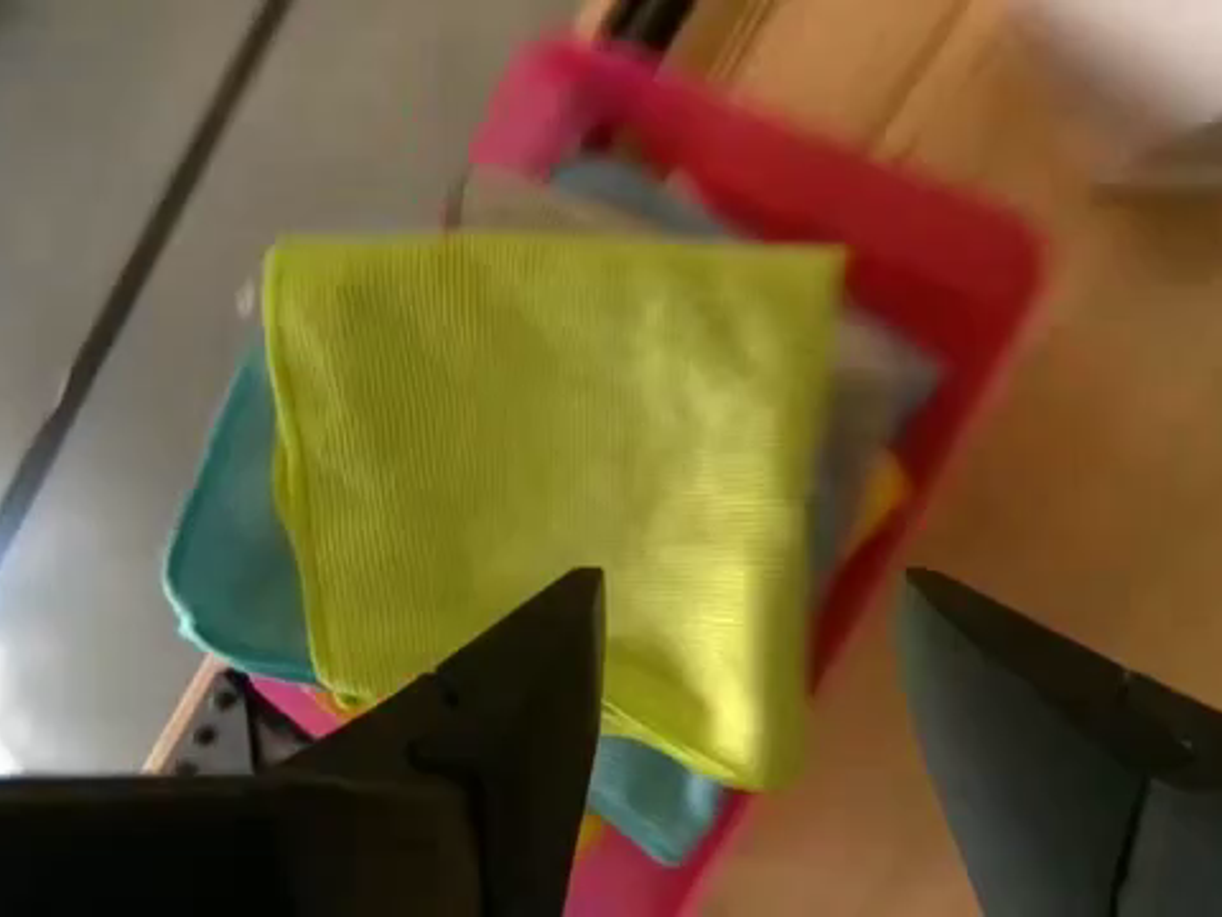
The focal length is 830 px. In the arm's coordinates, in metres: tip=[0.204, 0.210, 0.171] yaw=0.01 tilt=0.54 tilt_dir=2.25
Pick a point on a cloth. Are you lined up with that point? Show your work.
Cloth: pixel (548, 393)
Going straight down, the gripper lands at: (912, 554)
Error right in the picture ≈ -0.082 m
Error up in the picture ≈ 0.046 m
Picture right, in the arm's axes = (cos(yaw), sin(yaw)) = (cos(0.01), sin(0.01)) = (1.000, 0.010)
Picture up, in the arm's axes = (-sin(yaw), cos(yaw)) = (-0.010, 1.000)
Move = error right × picture right + error up × picture up = -0.082 × (1.000, 0.010) + 0.046 × (-0.010, 1.000) = (-0.082, 0.045) m
Goal = tip + move = (0.204, 0.210) + (-0.082, 0.045) = (0.122, 0.255) m
Distance to move = √((-0.082)² + 0.045²) = 0.094 m
Lined up (within 0.02 m)? 0.094 ≥ 0.02, so no
